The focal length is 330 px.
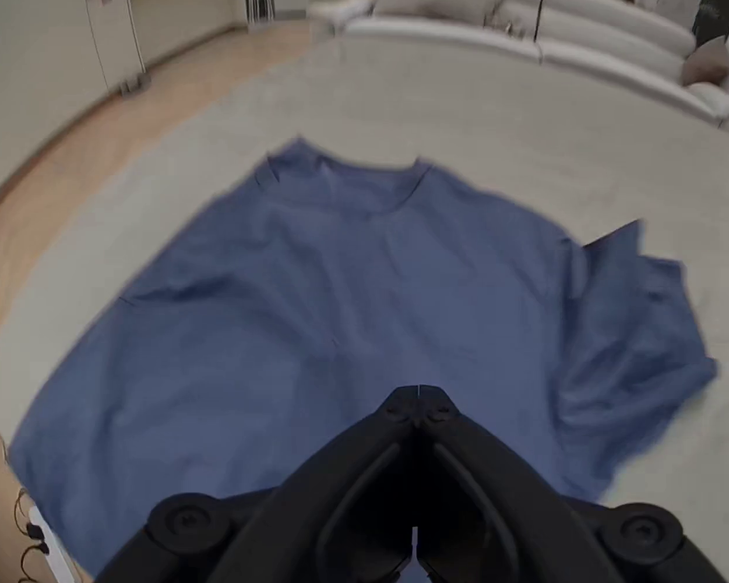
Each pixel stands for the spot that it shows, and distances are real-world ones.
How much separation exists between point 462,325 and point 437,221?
0.332ft

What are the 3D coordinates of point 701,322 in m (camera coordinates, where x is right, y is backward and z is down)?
(0.314, -0.200, 0.044)

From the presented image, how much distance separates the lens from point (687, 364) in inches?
6.43

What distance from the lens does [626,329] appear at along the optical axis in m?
0.185

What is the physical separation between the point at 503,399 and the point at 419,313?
82mm

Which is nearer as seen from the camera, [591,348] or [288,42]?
[591,348]

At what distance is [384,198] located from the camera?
12.05 inches

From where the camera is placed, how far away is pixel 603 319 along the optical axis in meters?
0.192

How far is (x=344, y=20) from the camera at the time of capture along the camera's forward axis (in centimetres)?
140.7

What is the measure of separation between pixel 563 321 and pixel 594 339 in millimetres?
28

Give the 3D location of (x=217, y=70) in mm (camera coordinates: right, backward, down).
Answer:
(-1216, -2014, -1625)

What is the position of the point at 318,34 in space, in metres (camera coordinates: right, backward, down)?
(-0.326, -1.480, -1.427)

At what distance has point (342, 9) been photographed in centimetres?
139.9

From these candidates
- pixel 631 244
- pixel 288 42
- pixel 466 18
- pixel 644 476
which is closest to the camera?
pixel 644 476

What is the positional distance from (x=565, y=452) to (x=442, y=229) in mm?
197

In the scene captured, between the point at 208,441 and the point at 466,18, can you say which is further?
the point at 466,18

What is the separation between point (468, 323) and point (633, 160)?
1.357 ft

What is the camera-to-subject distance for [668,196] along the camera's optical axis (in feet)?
0.996

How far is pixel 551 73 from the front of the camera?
1.900 ft

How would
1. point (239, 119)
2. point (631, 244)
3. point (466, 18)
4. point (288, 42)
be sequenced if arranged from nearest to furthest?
point (631, 244), point (239, 119), point (466, 18), point (288, 42)

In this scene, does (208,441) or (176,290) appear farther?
(176,290)

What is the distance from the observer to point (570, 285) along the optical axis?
0.721 feet

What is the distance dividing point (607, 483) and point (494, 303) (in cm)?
15.3
